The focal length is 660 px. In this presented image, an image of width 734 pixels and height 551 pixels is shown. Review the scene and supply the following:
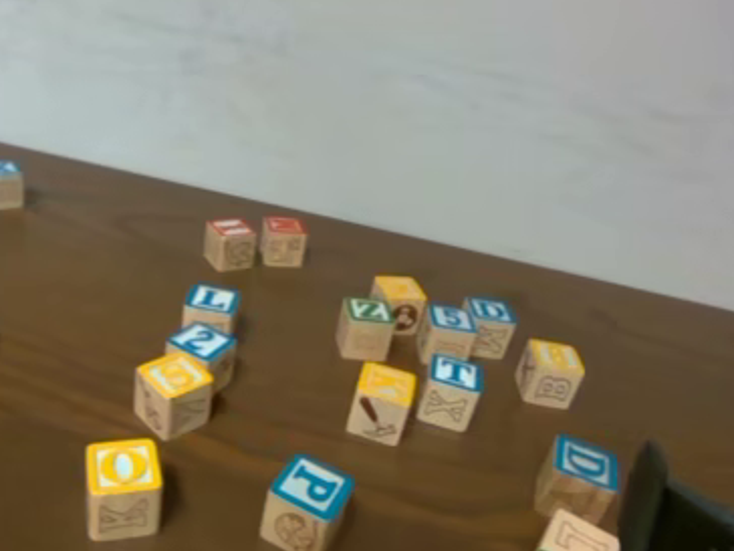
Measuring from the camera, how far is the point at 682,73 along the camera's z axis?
553mm

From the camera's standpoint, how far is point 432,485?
0.35 m

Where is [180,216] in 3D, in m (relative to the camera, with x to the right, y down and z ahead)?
(-0.163, -0.051, 0.557)

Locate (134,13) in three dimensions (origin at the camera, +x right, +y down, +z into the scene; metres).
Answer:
(-0.204, -0.230, 0.561)

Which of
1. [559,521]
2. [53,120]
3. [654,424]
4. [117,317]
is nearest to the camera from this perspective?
[559,521]

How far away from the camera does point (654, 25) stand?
53.9 centimetres

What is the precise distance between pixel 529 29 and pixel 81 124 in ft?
1.34

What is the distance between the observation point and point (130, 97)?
0.59 metres

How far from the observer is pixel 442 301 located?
0.53 m

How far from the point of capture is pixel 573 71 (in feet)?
1.83

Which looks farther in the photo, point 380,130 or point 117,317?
point 380,130

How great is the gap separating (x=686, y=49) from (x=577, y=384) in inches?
11.50

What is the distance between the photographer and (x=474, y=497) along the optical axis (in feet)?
1.14

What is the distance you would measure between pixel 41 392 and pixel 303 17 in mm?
376

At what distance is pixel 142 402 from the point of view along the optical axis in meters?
0.33

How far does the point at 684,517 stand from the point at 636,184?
0.56 meters

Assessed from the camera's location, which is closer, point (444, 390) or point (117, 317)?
point (444, 390)

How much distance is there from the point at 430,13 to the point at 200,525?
1.425 feet

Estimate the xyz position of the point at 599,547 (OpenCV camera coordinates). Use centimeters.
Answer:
(10.1, 12.0, 29.4)

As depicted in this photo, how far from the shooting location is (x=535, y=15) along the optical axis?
0.54 meters

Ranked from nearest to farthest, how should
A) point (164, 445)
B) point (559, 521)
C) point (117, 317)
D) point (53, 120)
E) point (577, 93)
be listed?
point (559, 521) < point (164, 445) < point (117, 317) < point (577, 93) < point (53, 120)

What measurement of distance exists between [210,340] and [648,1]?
0.42m

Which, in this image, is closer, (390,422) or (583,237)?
(390,422)
